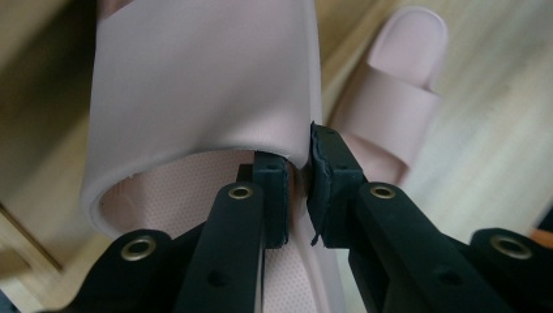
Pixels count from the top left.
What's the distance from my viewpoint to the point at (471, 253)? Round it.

about 0.06m

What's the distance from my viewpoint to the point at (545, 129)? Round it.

about 0.35m

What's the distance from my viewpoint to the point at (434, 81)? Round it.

about 0.35m

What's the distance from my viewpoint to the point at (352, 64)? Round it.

about 0.38m

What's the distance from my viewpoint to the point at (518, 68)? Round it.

about 0.37m

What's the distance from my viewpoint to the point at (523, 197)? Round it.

about 0.34m

